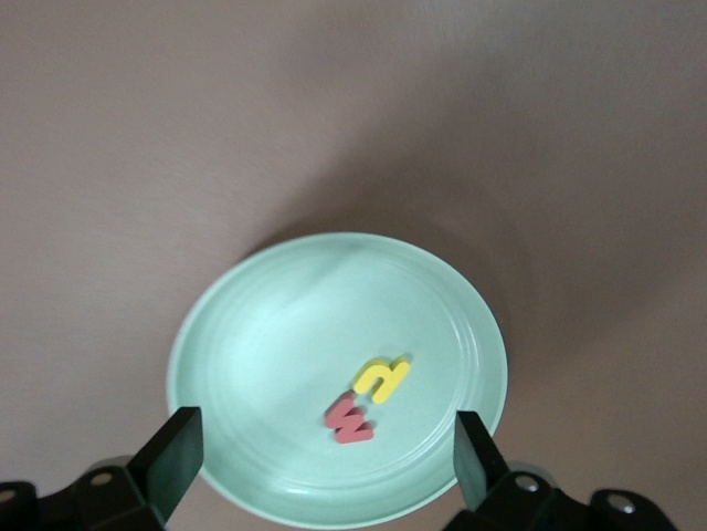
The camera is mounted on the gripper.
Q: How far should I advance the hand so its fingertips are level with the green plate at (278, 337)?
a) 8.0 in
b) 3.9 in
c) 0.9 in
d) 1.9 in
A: b
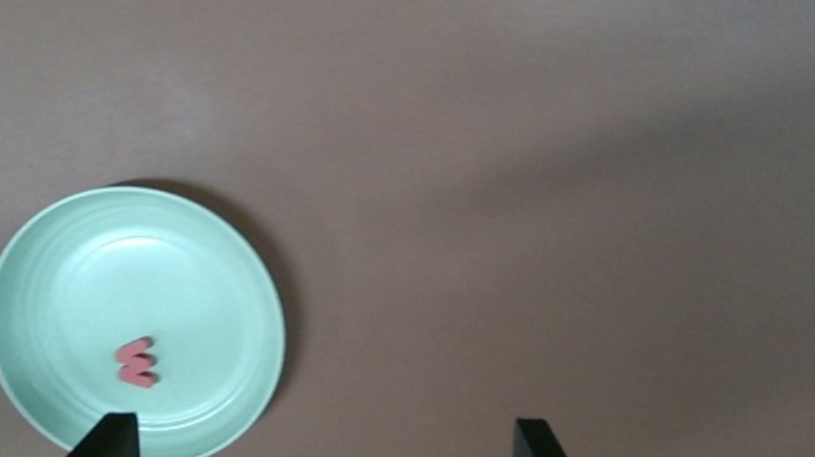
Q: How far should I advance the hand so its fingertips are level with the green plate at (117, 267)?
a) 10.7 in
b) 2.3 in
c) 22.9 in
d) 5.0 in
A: a
